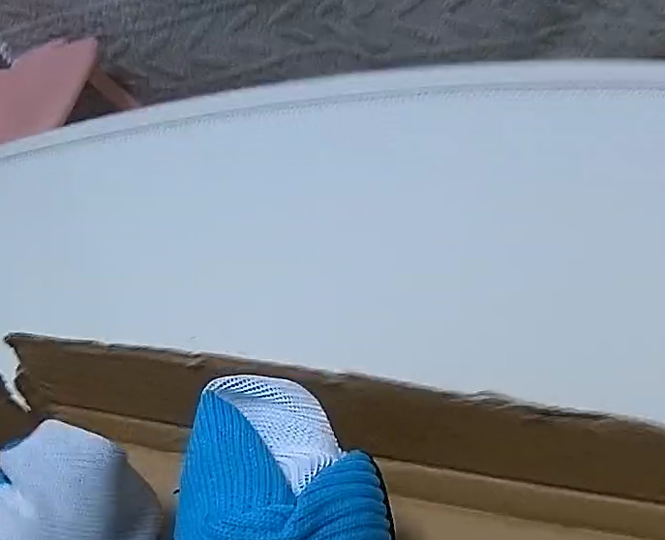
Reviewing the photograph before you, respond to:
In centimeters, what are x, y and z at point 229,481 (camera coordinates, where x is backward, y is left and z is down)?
(-12.5, 1.9, 3.8)

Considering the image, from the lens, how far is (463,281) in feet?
0.813

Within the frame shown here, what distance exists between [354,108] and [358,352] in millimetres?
129

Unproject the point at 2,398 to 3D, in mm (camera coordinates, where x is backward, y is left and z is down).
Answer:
(-217, 109, 39)

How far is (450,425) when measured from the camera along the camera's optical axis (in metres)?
0.181

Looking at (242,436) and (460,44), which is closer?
(242,436)

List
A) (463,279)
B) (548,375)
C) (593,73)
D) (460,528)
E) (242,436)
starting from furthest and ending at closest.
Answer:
(593,73) → (463,279) → (548,375) → (460,528) → (242,436)

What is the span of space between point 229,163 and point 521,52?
0.721 metres

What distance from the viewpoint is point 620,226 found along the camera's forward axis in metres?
0.245

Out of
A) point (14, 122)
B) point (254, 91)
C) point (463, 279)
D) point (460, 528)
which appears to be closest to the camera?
point (460, 528)

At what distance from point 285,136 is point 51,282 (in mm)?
122

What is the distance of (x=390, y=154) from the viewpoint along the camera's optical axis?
29.6 centimetres

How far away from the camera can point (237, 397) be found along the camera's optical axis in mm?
139

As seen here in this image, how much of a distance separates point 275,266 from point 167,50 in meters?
0.817

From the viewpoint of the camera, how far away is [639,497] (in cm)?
17.0

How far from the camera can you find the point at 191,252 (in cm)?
29.1

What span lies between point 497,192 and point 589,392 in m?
0.090

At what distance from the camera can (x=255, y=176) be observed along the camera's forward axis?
0.309 meters

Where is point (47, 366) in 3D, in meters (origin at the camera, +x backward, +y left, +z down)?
(-0.219, 0.092, 0.029)

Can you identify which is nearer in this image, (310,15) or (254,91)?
(254,91)

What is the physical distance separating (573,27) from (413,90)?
67.8 centimetres

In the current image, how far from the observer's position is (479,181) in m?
0.275

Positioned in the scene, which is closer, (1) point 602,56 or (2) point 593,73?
(2) point 593,73
